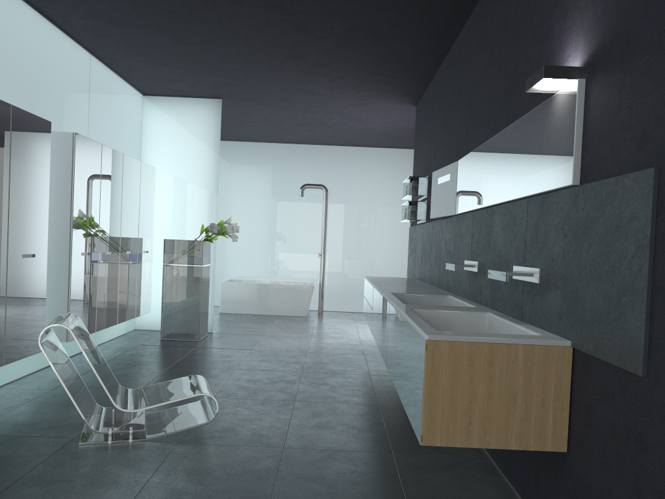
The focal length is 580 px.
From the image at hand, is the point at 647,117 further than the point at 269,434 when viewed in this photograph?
No

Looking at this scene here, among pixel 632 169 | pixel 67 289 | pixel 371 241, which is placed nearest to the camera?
pixel 632 169

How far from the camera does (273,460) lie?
3984 mm

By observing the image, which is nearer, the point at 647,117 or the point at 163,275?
the point at 647,117

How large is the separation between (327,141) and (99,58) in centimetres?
603

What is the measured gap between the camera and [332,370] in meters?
6.95

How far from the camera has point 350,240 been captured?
13125 millimetres

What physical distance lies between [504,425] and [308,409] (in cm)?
269

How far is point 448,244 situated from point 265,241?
7602mm

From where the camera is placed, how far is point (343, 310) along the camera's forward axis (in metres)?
13.2

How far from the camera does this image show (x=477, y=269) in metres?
4.75

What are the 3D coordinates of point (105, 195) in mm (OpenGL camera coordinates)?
(-2722, 793, -6906)

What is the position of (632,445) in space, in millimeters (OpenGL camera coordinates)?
(1194, -730, -2293)

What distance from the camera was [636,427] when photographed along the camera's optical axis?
2.26 m

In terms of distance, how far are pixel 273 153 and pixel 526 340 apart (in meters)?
10.8

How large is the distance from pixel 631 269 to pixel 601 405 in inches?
25.8

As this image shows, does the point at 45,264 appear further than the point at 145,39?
No

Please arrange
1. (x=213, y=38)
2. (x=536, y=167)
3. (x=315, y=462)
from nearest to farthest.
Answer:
1. (x=536, y=167)
2. (x=315, y=462)
3. (x=213, y=38)

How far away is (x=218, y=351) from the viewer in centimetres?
786

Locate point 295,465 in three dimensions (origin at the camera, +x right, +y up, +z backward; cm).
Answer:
(-25, -139, -392)

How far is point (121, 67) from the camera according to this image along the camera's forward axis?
7787mm

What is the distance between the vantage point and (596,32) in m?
2.78

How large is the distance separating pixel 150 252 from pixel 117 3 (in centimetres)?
394
